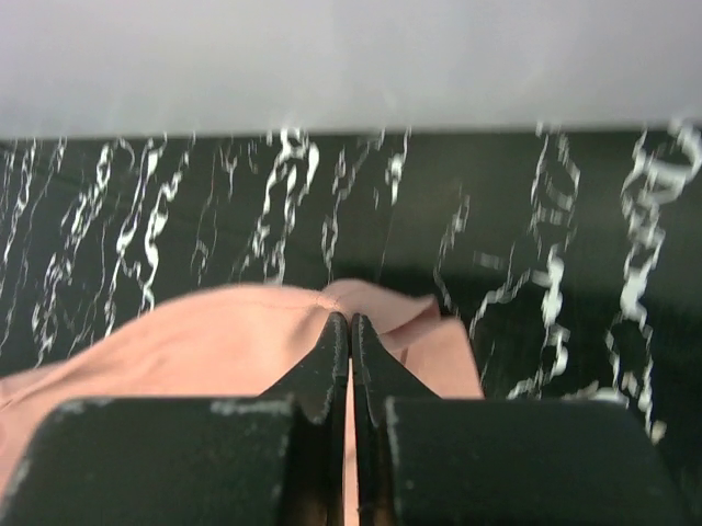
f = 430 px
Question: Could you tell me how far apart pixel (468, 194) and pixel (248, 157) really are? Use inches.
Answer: 6.8

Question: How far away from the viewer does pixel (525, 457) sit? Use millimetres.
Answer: 31

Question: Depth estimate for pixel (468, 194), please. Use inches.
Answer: 9.3

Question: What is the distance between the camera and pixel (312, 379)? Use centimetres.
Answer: 8.9

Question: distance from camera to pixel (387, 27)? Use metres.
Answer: 0.175

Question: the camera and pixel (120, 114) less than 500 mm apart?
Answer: Yes

